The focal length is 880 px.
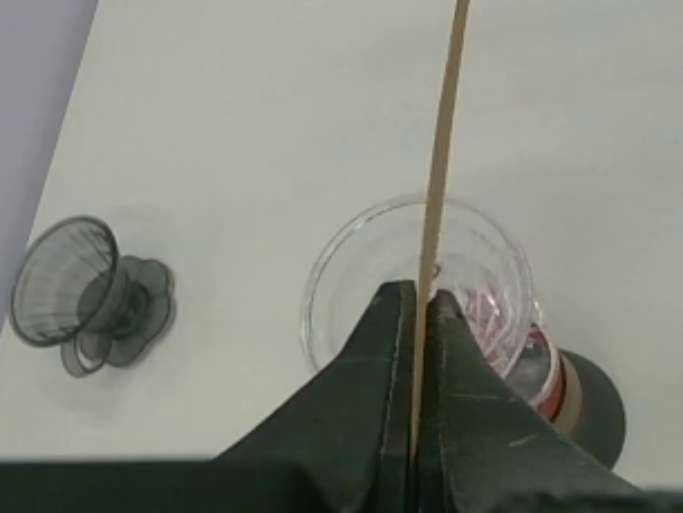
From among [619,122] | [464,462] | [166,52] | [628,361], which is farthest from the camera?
[166,52]

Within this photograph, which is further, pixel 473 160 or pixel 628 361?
pixel 473 160

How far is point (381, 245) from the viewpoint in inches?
16.05

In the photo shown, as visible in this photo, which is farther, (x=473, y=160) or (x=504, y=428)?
(x=473, y=160)

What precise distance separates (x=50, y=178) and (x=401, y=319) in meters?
0.80

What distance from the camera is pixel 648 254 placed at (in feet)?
1.81

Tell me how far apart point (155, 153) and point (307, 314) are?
0.46 m

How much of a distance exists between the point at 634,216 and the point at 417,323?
0.48 meters

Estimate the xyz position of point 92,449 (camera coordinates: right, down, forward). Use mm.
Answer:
(-195, 151, 716)

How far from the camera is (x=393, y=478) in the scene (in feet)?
0.26

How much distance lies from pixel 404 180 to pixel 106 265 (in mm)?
250

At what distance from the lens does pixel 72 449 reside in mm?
725

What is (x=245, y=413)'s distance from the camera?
0.66 meters

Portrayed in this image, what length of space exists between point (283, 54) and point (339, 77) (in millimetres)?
73

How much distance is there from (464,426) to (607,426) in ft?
1.47

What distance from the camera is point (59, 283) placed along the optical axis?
727 millimetres

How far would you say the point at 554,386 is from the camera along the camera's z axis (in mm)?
422

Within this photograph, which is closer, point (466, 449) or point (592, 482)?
point (592, 482)

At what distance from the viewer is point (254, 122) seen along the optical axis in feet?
2.52

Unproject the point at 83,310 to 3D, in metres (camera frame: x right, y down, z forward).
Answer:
(-0.205, 0.042, 0.722)

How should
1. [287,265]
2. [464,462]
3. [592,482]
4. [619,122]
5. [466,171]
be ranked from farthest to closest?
[287,265] → [466,171] → [619,122] → [464,462] → [592,482]

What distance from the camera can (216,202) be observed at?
75.3 cm

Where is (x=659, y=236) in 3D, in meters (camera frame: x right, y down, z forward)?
(0.206, -0.013, 0.554)
